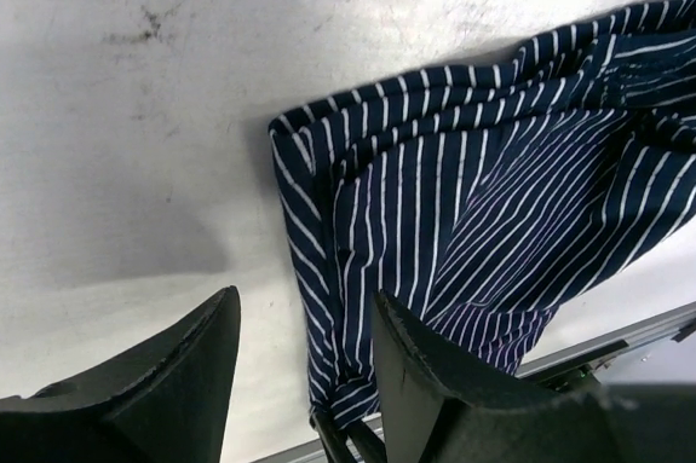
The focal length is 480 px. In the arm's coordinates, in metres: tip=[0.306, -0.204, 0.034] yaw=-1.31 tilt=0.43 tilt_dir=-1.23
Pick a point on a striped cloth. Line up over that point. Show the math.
Striped cloth: at (479, 194)
Going straight down, the gripper lands at: (285, 254)
Offset right in the picture ≈ 0.073 m
Offset up in the picture ≈ 0.006 m
Picture right, in the arm's axes = (cos(yaw), sin(yaw)) = (cos(-1.31), sin(-1.31)) = (0.258, -0.966)
Picture up, in the arm's axes = (-sin(yaw), cos(yaw)) = (0.966, 0.258)
Move = offset right * picture right + offset up * picture up = 0.073 * (0.258, -0.966) + 0.006 * (0.966, 0.258) = (0.025, -0.069) m
Goal = tip + move = (0.306, -0.204) + (0.025, -0.069) = (0.331, -0.273) m
Length of the move = sqrt(0.025^2 + (-0.069)^2) = 0.073 m
Lined up already (within 0.02 m)? 0.073 >= 0.02, so no
